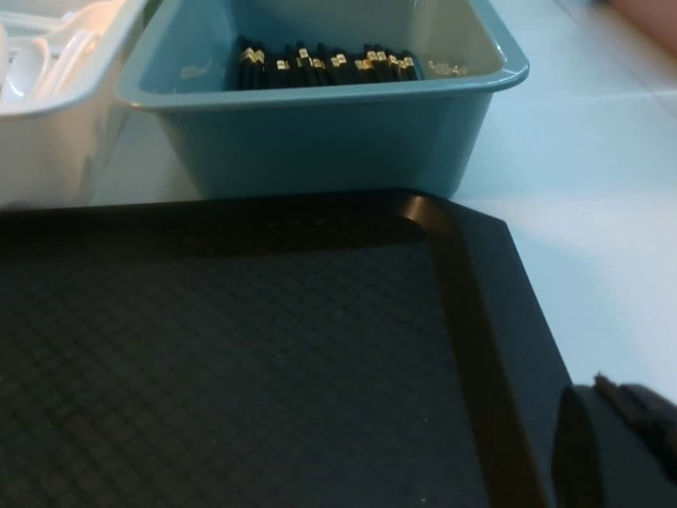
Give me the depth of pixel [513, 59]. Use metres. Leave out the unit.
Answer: 0.360
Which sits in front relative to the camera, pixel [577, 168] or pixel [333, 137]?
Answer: pixel [333, 137]
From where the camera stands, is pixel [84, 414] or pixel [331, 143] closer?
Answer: pixel [84, 414]
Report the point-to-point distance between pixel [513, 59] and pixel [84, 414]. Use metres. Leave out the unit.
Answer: 0.288
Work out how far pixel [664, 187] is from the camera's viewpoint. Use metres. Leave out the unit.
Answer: 0.432
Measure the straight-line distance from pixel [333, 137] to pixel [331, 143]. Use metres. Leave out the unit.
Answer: 0.006
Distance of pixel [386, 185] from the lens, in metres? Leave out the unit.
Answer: 0.417
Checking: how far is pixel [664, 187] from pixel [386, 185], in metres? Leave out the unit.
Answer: 0.193
